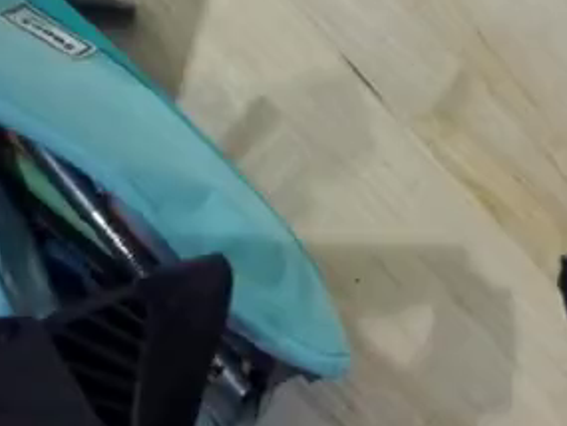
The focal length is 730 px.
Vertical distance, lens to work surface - 14.3 in
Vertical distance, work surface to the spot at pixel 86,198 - 1.7 in
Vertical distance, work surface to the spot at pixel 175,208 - 3.3 in
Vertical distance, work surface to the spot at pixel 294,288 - 2.8 in
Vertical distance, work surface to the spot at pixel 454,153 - 0.0 in
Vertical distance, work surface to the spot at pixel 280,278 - 2.8 in
